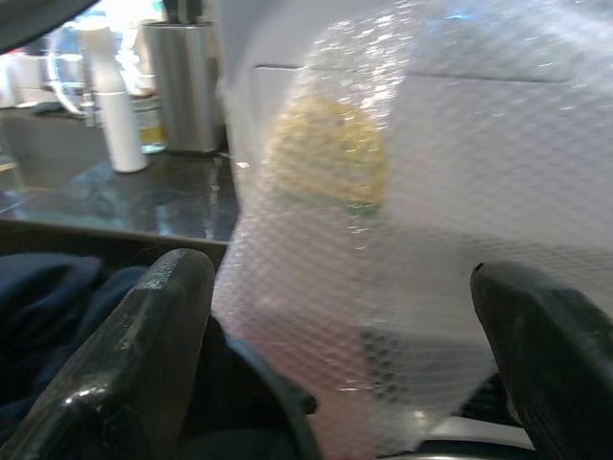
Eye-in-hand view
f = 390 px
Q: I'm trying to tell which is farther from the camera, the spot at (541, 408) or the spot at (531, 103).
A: spot at (531, 103)
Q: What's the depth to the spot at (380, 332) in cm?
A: 26.6
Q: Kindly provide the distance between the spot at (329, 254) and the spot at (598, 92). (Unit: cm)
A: 16.7
